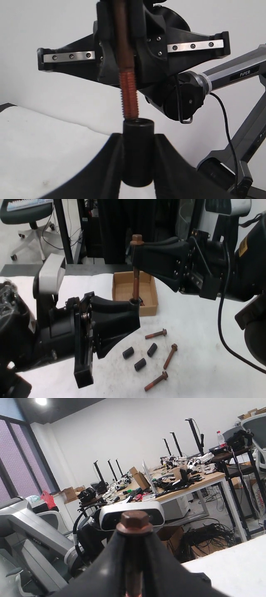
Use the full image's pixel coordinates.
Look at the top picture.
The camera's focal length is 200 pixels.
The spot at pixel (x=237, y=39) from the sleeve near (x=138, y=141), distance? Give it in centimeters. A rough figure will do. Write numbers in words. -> fifty-nine centimetres
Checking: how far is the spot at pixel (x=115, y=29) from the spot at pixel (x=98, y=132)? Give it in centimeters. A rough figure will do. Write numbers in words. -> seventy centimetres
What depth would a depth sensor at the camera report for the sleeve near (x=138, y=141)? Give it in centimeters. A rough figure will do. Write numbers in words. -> ten centimetres
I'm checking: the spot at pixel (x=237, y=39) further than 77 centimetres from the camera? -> no
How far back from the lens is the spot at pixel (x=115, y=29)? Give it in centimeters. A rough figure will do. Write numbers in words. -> eleven centimetres
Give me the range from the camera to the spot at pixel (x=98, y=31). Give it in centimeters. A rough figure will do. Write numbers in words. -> eleven centimetres
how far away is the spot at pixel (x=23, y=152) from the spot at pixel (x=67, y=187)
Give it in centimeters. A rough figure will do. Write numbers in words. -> fifty-six centimetres
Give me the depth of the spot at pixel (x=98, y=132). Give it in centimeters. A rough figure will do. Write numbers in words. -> seventy-seven centimetres
